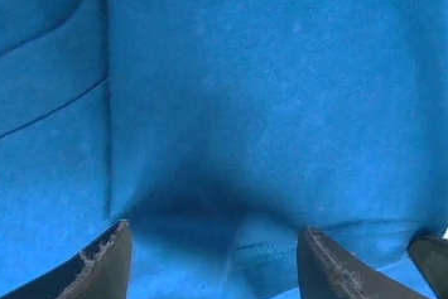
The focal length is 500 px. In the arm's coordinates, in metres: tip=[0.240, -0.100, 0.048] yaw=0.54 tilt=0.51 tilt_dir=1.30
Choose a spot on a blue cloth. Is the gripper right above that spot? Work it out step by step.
Blue cloth: pixel (229, 59)
Spot straight below the gripper: (180, 176)
Gap right in the picture: about 0.018 m
Gap up in the picture: about 0.042 m
Picture right, in the arm's axes = (cos(yaw), sin(yaw)) = (cos(0.54), sin(0.54)) = (0.858, 0.514)
Picture up, in the arm's axes = (-sin(yaw), cos(yaw)) = (-0.514, 0.858)
Move = gap right * picture right + gap up * picture up = 0.018 * (0.858, 0.514) + 0.042 * (-0.514, 0.858) = (-0.006, 0.045) m
Target = tip + move = (0.240, -0.100) + (-0.006, 0.045) = (0.234, -0.055) m
Distance to move = sqrt((-0.006)^2 + 0.045^2) = 0.045 m
Lined up (within 0.02 m)? 0.045 >= 0.02, so no
